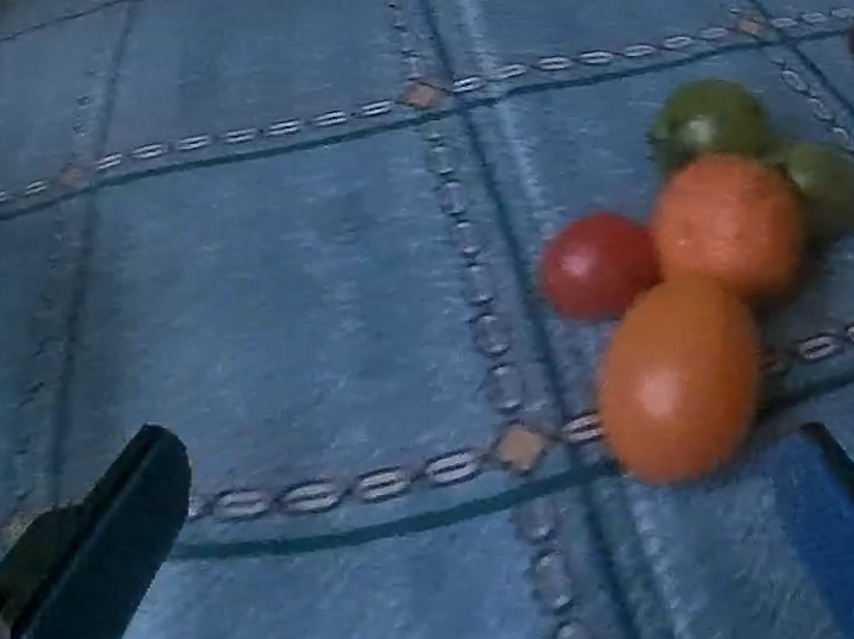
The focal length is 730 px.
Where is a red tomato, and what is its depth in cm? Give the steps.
Location: (597, 265)
Endpoints: (553, 309), (642, 223)
Size in the image = √((642 − 553)² + (309 − 223)²) = 124 px
Real size ≈ 3.0 cm
Depth = focal length × real size / size in the image = 730 × 3.0 / 124 = 17.7 cm
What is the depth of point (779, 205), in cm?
15.9
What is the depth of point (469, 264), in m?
0.20
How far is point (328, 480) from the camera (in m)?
0.15
